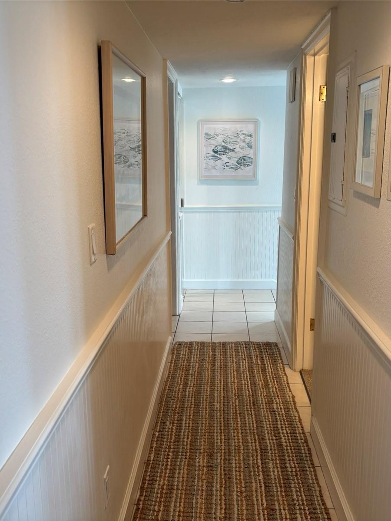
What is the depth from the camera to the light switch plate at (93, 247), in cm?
161.9
